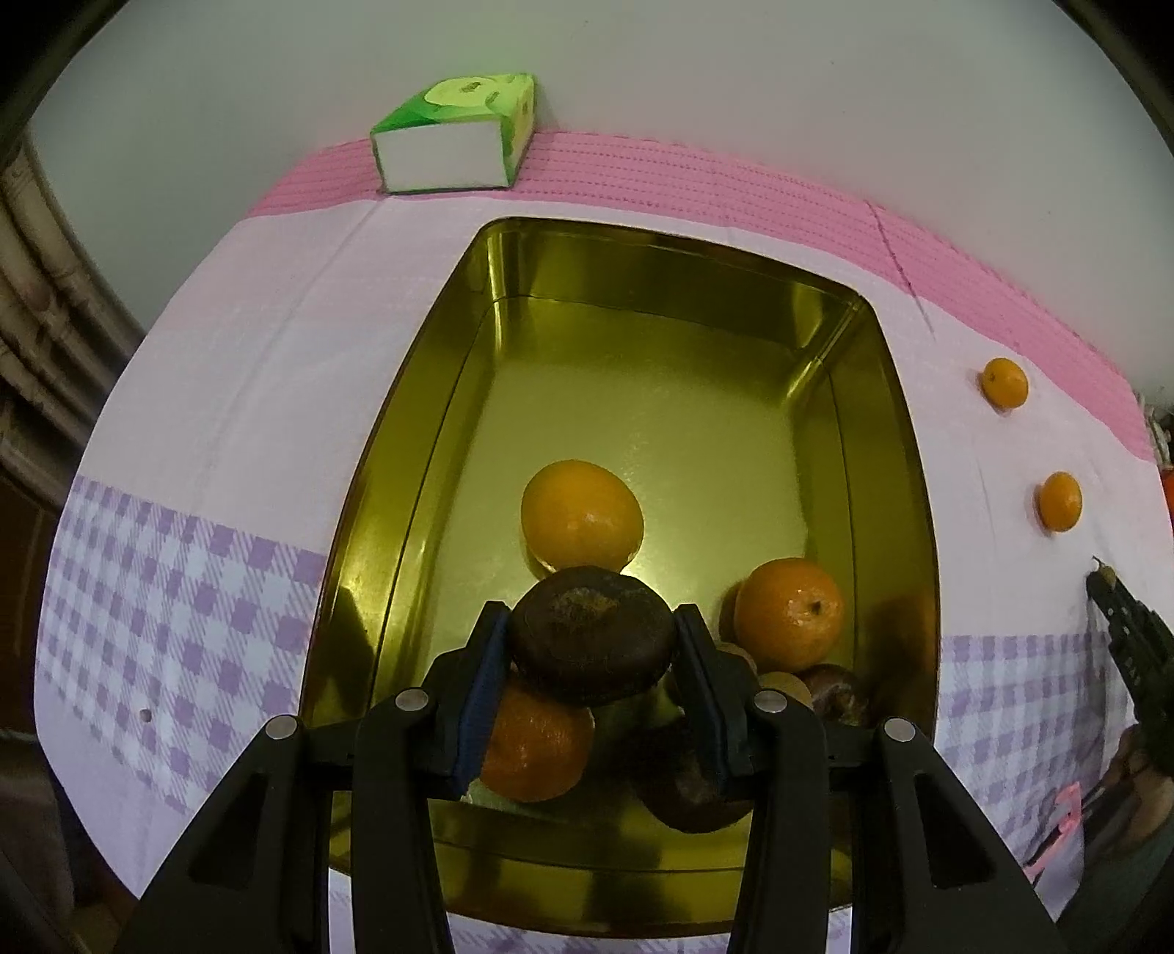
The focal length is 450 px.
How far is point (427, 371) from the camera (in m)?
0.145
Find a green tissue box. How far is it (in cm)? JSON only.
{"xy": [456, 136], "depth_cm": 21.4}
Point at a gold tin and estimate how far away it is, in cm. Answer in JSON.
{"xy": [439, 410], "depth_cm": 16.7}
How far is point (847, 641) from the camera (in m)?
0.150
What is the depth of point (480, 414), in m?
0.177
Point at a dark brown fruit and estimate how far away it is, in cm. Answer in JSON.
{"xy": [593, 632], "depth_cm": 10.1}
